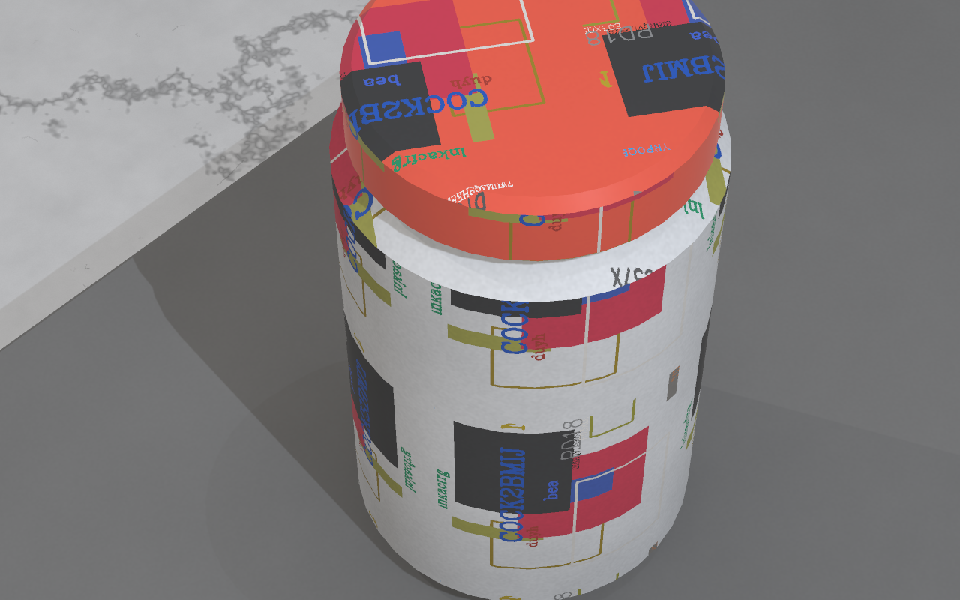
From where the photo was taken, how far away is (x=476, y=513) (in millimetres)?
381

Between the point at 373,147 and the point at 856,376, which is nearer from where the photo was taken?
the point at 373,147

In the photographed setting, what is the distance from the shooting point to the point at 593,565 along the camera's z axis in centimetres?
39.8

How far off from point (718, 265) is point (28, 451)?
0.512ft

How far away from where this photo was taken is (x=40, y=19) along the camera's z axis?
5.354ft

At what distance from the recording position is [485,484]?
0.372 metres

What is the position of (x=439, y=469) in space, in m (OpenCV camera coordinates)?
(-0.007, 0.031, 0.374)

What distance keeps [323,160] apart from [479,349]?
0.501ft

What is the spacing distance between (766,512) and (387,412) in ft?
0.308

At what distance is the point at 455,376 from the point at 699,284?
4.4cm

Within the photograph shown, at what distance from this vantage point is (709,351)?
0.449 m

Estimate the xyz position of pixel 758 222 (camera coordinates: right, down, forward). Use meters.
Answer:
(0.063, -0.018, 0.471)

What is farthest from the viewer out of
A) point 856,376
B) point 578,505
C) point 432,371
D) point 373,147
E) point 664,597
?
point 856,376

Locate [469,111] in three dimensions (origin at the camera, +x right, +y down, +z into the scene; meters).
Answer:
(-0.002, -0.030, 0.327)

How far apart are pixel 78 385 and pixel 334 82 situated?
1.160 meters

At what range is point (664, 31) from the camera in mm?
338

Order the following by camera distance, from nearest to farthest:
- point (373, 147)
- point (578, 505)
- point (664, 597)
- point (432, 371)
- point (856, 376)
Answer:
point (373, 147)
point (432, 371)
point (578, 505)
point (664, 597)
point (856, 376)

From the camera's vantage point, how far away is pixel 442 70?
0.333m

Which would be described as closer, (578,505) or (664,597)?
(578,505)

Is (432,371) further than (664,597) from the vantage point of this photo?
No

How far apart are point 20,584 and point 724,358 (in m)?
0.155

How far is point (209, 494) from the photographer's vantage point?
426 millimetres

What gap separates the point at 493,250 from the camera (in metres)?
0.324
